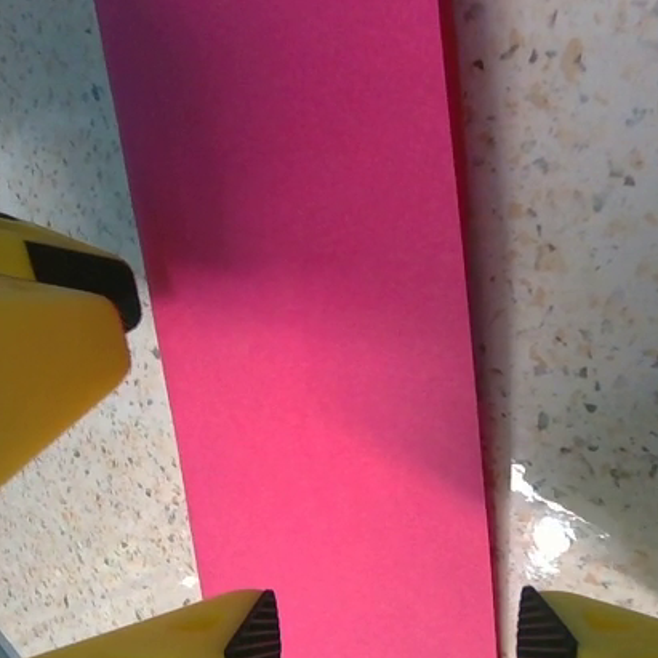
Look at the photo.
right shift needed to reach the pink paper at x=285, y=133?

No.

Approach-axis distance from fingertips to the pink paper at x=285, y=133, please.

Moving straight along its axis, the tool tip reaches the level of the pink paper at x=285, y=133 after 66 mm.

